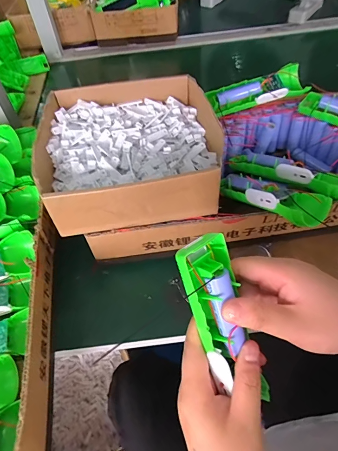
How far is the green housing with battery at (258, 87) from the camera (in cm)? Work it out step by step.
Endpoints: (213, 109), (299, 78)
Actual size ≈ 14.1 cm
Apparent size = sqrt((299 - 213)^2 + (109 - 78)^2) = 91 px
Focal length ≈ 320 px
Depth = focal length * actual size / apparent size = 320 * 14.1 / 91 = 49.6 cm
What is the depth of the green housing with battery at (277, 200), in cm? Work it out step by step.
Endpoints: (220, 187), (328, 215)
Actual size ≈ 13.5 cm
Apparent size = sqrt((328 - 220)^2 + (215 - 187)^2) = 112 px
Depth = focal length * actual size / apparent size = 320 * 13.5 / 112 = 38.6 cm
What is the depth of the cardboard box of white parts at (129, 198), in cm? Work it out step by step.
Endpoints: (32, 152), (223, 152)
Actual size ≈ 24.3 cm
Apparent size = 223 - 32 = 191 px
Depth = focal length * actual size / apparent size = 320 * 24.3 / 191 = 40.7 cm
